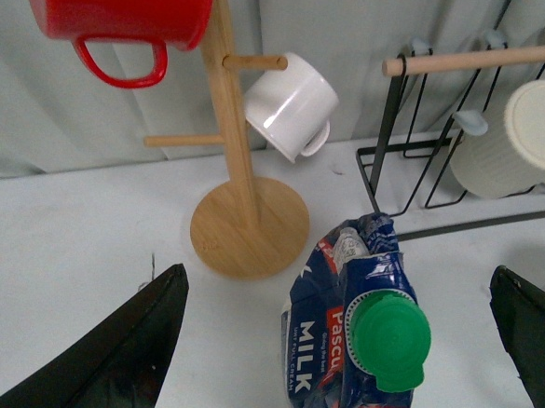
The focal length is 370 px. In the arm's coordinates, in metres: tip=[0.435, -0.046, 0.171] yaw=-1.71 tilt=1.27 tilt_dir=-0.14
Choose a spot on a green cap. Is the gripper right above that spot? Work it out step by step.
Green cap: at (388, 341)
Going straight down, the gripper lands at: (311, 387)
Gap right in the image ≈ 0.025 m
Gap up in the image ≈ -0.003 m
Image right, in the arm's axes = (cos(yaw), sin(yaw)) = (cos(-1.71), sin(-1.71)) = (-0.139, -0.990)
Image up, in the arm's axes = (-sin(yaw), cos(yaw)) = (0.990, -0.139)
Move = gap right * image right + gap up * image up = 0.025 * (-0.139, -0.990) + (-0.003) * (0.990, -0.139) = (-0.006, -0.024) m
Target = tip + move = (0.435, -0.046) + (-0.006, -0.024) = (0.429, -0.070) m
Distance to move = sqrt((-0.006)^2 + (-0.024)^2) = 0.025 m
Lined up (within 0.02 m)? 0.025 >= 0.02, so no
